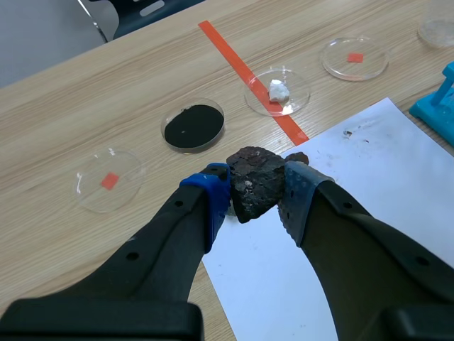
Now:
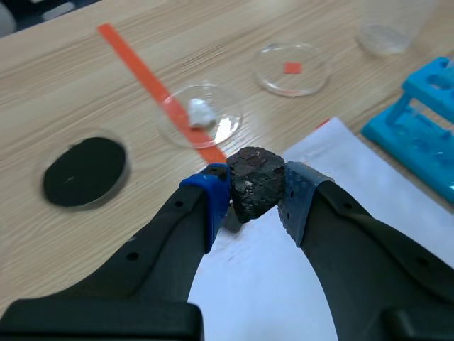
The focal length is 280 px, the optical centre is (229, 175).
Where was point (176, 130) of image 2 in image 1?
[259, 102]
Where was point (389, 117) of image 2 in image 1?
[434, 99]
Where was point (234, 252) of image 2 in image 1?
hidden
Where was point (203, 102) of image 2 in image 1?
[280, 83]
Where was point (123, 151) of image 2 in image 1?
[220, 115]
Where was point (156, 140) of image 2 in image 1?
[243, 109]
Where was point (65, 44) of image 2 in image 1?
[175, 37]
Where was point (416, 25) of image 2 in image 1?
out of view
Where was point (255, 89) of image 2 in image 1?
[322, 74]
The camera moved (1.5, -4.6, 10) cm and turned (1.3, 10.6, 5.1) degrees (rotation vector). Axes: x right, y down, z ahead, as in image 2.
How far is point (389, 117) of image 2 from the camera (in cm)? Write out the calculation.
Match in image 1: (434, 99)
Lens distortion: small
With the camera's turn undone = (434, 99) rotated by (-1.3, -10.6, -5.1) degrees = (356, 99)
Shift in x = 356 - 389 = -33 px
Pixels from centre = 356 - 229 = 127 px
Depth = (focal length * move right - pixels from centre * move ahead) / shift = (280 * 1.5 - 127 * 10) / (-33) = (420 - 1270) / (-33) = -850 / (-33) = 25.8 cm
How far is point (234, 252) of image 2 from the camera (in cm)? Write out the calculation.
Match in image 1: hidden, so can't triangulate
Depth by eye ≈ 22.6 cm
